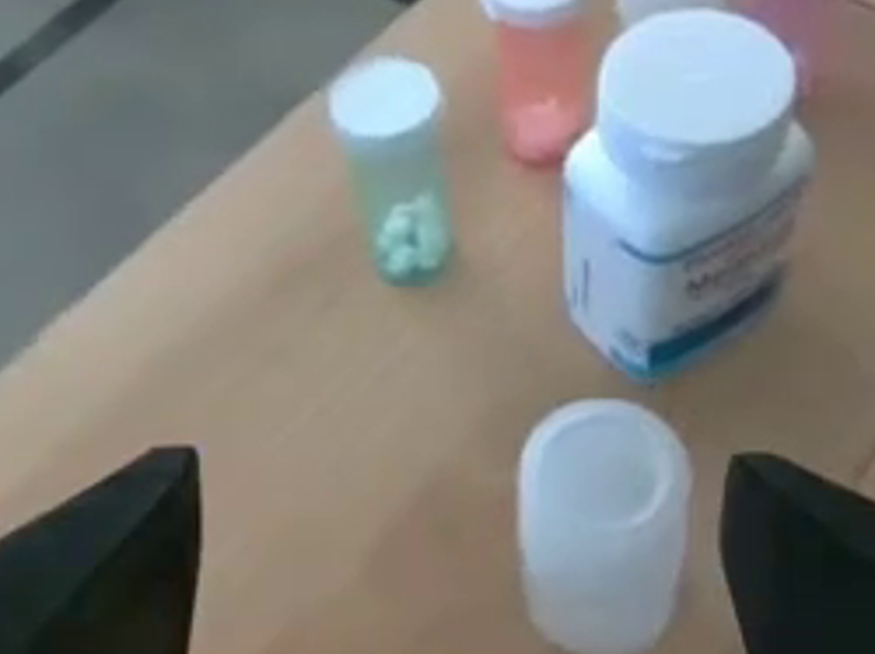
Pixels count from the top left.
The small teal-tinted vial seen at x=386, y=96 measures 24 mm across.
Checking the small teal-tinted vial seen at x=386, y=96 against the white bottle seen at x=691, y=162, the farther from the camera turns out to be the small teal-tinted vial.
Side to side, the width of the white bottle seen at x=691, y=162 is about 53 mm.
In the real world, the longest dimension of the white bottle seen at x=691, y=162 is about 90 mm.
